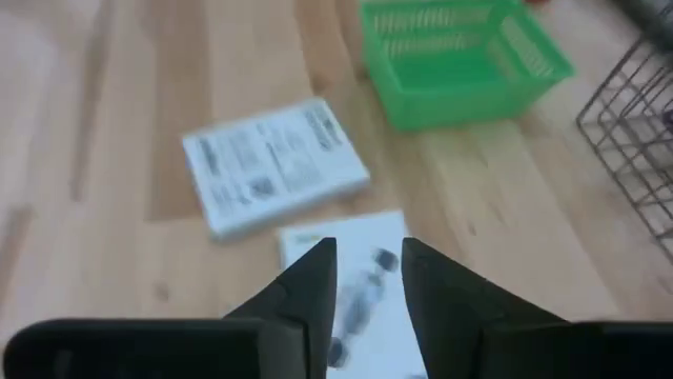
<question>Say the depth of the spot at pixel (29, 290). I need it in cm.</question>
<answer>20.5 centimetres</answer>
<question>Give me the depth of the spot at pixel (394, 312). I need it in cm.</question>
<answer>20.4 centimetres</answer>
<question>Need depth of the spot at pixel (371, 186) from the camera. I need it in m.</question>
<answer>0.264 metres</answer>
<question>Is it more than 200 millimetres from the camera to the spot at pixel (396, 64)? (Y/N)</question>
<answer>Y</answer>
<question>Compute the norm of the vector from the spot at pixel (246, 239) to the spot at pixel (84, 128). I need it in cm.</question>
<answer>16.4 centimetres</answer>
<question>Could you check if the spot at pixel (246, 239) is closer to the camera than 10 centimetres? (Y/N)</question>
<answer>N</answer>
